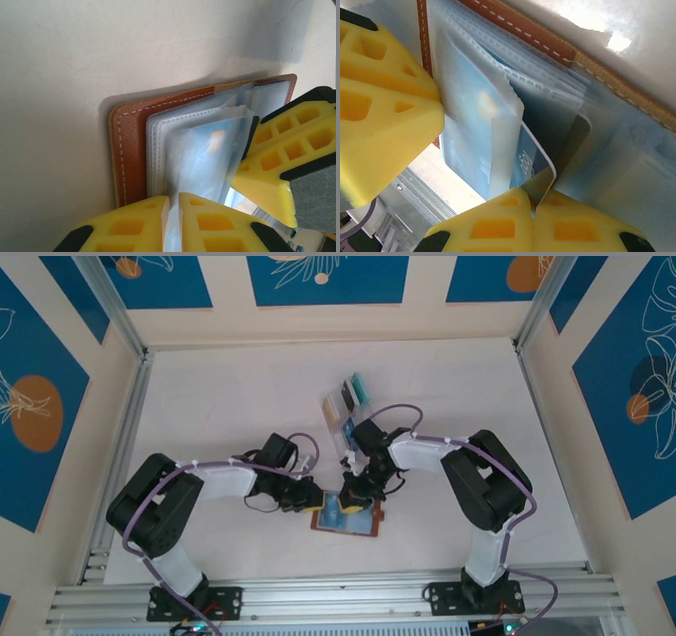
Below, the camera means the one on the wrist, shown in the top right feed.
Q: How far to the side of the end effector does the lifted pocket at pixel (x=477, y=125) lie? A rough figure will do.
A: 0.02m to the left
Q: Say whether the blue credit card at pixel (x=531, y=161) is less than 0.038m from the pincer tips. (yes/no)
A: yes
